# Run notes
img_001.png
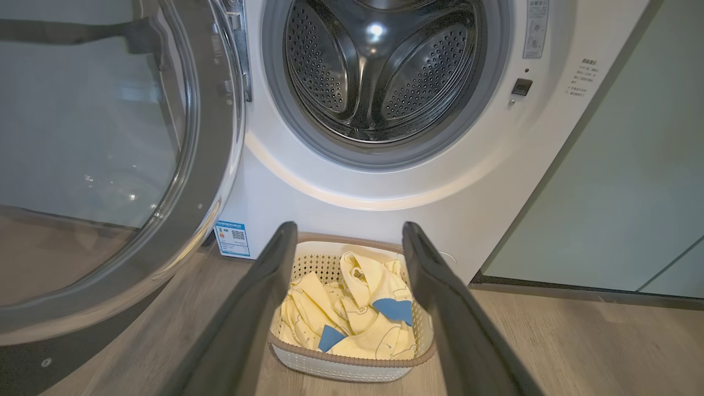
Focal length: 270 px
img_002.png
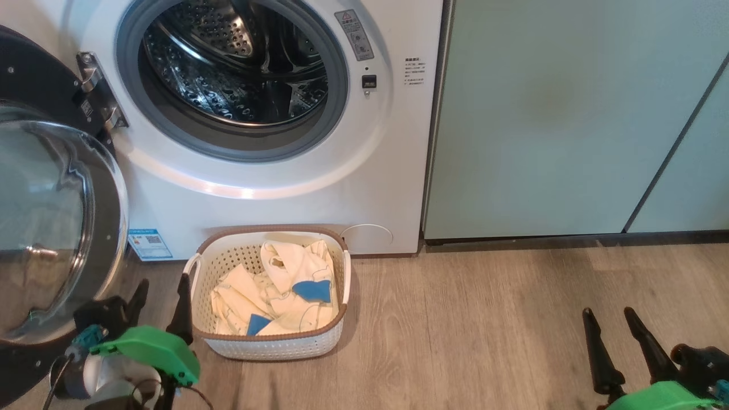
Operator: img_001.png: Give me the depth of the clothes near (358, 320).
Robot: roughly 0.462 metres
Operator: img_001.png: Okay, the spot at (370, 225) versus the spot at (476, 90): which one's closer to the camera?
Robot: the spot at (476, 90)
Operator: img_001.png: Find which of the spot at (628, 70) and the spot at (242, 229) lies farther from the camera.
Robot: the spot at (242, 229)
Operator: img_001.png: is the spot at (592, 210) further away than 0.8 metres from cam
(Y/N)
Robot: N
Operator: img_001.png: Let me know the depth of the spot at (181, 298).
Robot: roughly 0.583 metres
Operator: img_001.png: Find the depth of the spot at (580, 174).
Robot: roughly 0.429 metres
